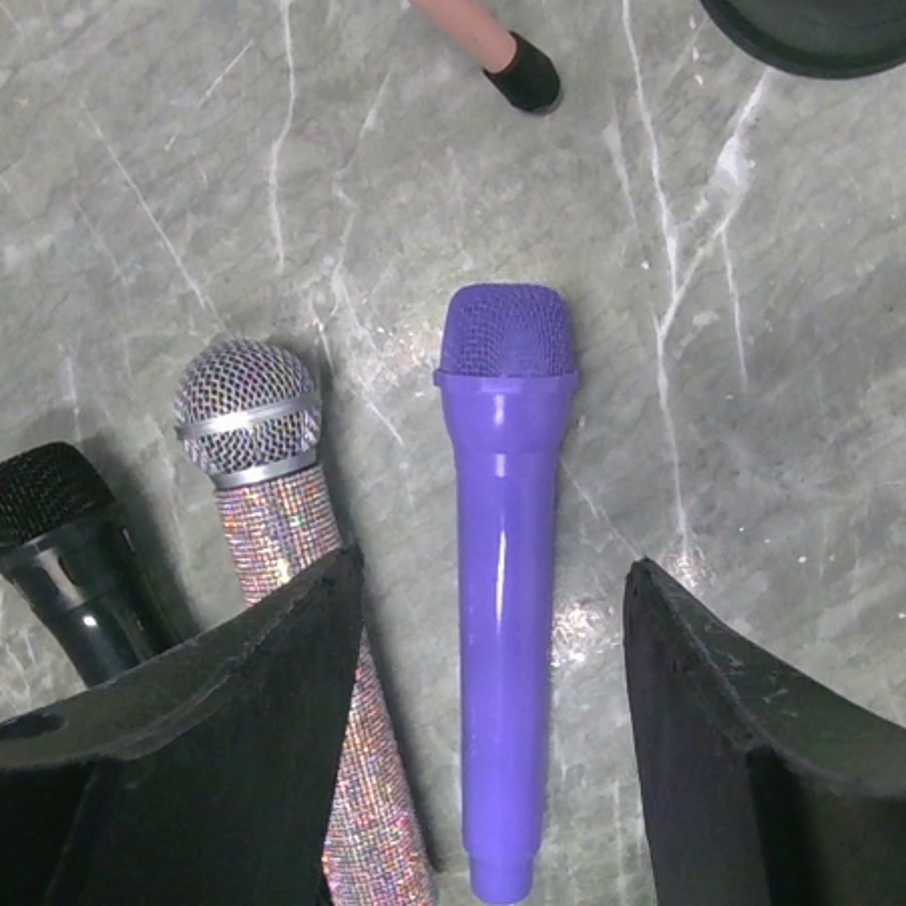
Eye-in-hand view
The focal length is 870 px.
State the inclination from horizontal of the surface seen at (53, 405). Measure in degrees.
about 0 deg
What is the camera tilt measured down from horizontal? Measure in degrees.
about 78 deg
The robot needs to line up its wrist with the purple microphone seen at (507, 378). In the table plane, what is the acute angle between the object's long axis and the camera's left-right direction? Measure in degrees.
about 89 deg
